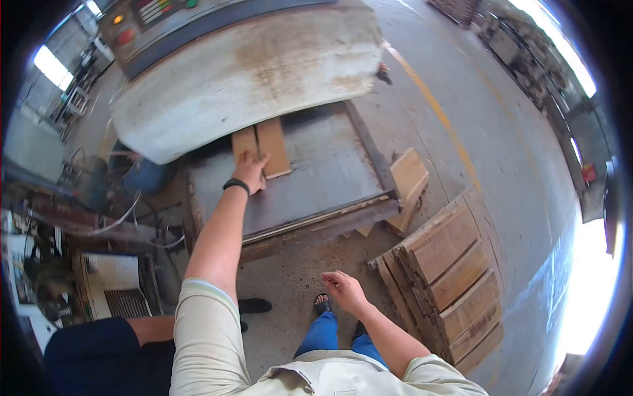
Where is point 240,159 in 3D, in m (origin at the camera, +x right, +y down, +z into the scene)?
(-0.212, -0.150, 0.582)

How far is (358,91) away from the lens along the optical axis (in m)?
0.549

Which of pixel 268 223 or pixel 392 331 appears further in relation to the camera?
pixel 268 223

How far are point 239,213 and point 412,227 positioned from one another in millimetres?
1341

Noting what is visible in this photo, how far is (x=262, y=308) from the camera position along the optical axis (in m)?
1.308

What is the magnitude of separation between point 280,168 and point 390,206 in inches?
14.11

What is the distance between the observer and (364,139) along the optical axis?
62.4cm

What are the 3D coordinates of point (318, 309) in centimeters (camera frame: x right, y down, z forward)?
(5.4, 70.2, 128.7)

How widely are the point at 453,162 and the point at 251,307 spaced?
2095 mm

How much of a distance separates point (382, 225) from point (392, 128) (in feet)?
2.819

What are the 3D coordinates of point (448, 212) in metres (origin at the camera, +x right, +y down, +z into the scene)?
(0.871, 0.025, 1.065)

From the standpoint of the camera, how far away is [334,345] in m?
0.729

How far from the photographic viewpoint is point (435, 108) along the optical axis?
157.1cm

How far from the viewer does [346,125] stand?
64.0cm

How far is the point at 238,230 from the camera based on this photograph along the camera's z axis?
39.5 centimetres

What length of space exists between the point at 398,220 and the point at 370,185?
0.795m

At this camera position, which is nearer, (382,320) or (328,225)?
(382,320)

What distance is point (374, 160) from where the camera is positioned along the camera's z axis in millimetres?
611

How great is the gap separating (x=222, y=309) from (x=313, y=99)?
1.855ft

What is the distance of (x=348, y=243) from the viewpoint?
1387mm
